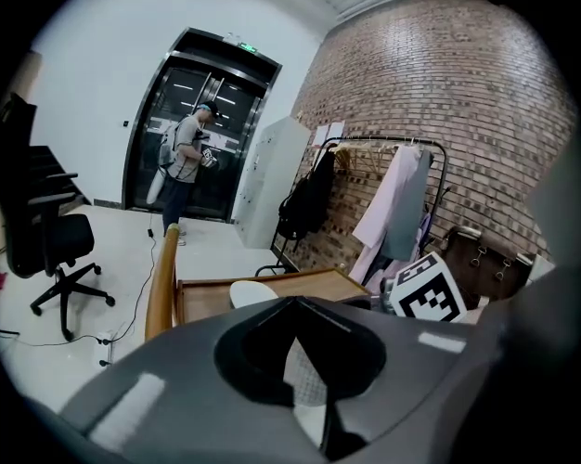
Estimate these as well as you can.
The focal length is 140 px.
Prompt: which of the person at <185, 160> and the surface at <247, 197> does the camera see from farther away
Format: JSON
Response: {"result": "surface at <247, 197>"}

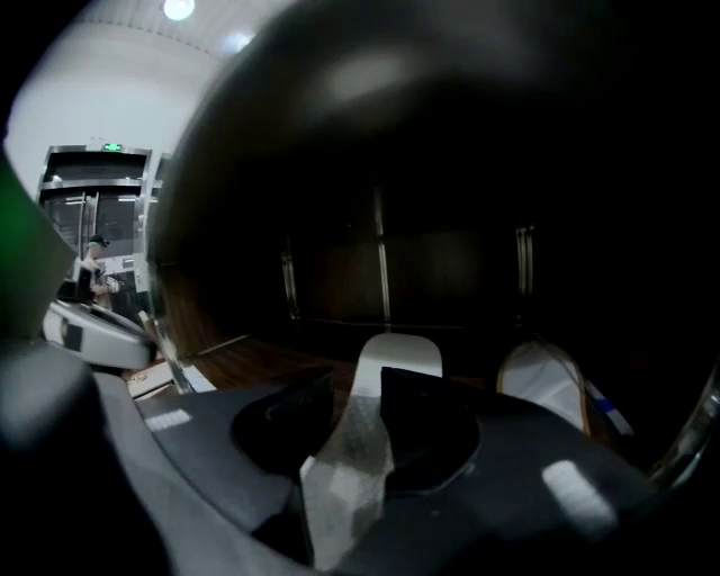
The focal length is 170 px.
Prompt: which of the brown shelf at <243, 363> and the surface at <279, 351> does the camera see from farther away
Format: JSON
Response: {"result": "surface at <279, 351>"}

